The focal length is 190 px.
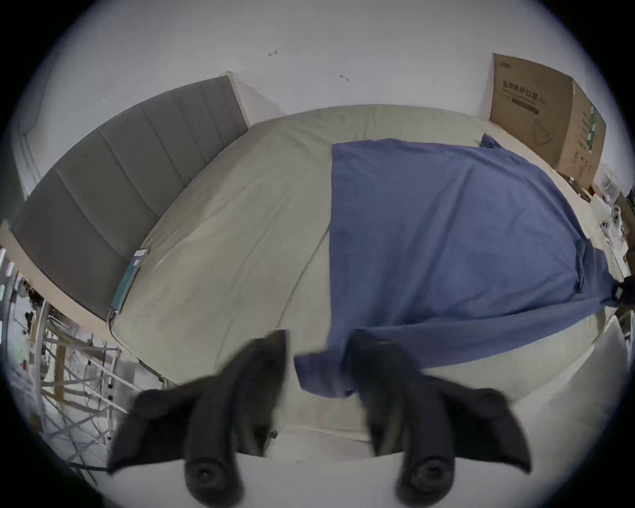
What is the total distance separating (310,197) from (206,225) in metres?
0.207

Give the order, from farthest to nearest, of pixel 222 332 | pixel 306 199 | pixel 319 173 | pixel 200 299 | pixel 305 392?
1. pixel 319 173
2. pixel 306 199
3. pixel 200 299
4. pixel 222 332
5. pixel 305 392

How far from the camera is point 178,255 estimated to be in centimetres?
28.4

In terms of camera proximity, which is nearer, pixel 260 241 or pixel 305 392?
pixel 305 392

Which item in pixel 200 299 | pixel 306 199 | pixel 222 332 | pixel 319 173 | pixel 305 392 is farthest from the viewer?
pixel 319 173

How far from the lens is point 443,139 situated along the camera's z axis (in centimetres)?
39.3

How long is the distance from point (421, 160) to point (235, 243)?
38.9 centimetres

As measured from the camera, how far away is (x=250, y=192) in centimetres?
35.3

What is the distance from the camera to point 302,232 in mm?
253

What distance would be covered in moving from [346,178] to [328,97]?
32.95 inches

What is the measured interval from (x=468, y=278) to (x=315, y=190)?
0.861ft

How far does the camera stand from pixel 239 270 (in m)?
0.235

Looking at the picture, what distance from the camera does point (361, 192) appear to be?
11.16 inches

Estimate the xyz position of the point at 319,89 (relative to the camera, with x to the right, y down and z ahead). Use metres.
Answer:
(0.010, -0.871, 0.737)

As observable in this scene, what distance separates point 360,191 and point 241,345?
0.272 meters

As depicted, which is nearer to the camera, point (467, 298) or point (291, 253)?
point (467, 298)

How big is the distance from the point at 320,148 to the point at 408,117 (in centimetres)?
44.3

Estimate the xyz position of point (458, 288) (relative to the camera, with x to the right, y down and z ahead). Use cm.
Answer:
(14.9, 3.5, 16.1)

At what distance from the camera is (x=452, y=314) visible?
0.149 m

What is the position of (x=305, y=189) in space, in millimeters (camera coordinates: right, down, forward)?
(-21, -116, 317)

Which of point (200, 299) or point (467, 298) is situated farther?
point (200, 299)

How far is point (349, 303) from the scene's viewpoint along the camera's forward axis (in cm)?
18.1

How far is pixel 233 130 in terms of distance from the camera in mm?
727
